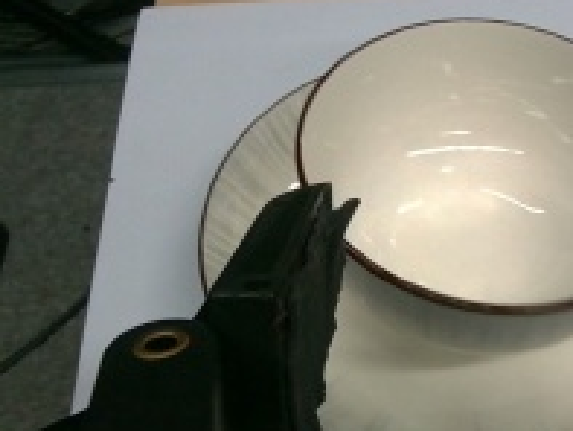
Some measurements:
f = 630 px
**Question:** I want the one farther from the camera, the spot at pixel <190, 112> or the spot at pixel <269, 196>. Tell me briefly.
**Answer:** It would be the spot at pixel <190, 112>.

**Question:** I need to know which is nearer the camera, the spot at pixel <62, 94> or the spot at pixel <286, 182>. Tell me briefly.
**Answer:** The spot at pixel <286, 182>, I think.

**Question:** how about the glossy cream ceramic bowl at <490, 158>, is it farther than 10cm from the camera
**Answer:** Yes.

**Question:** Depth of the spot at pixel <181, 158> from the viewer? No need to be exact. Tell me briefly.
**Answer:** It's 28cm away.

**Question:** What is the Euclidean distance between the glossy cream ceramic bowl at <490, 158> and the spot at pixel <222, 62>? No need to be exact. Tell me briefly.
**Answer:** It's about 14cm.

